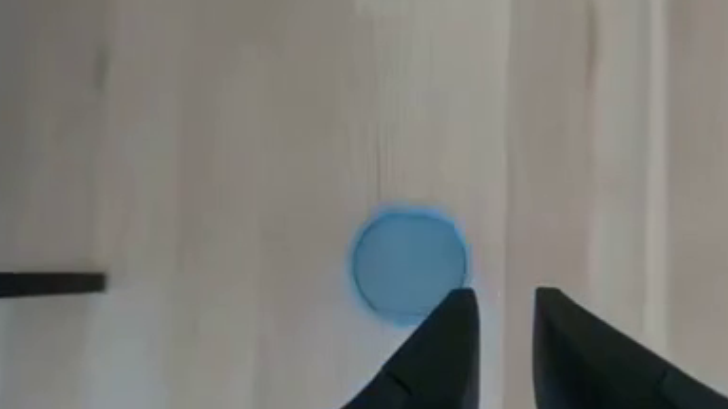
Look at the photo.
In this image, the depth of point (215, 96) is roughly 37.1 centimetres.
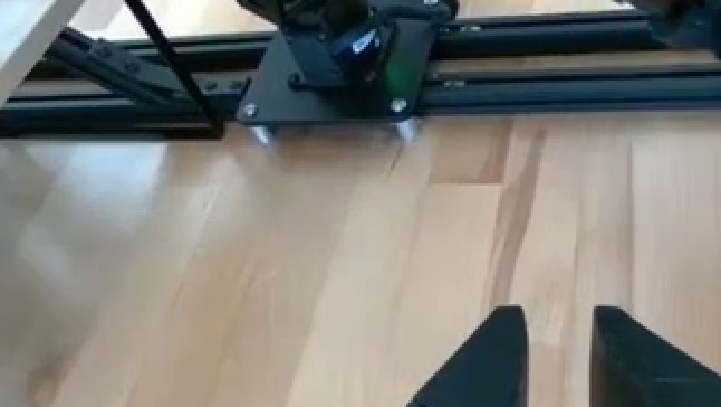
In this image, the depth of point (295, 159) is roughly 50.3 centimetres.
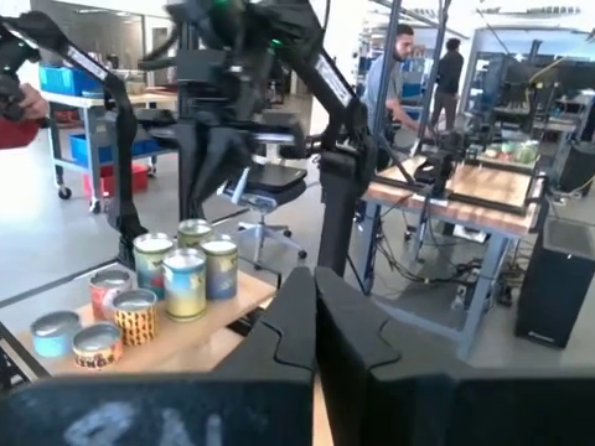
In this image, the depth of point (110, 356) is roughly 53.1 centimetres.
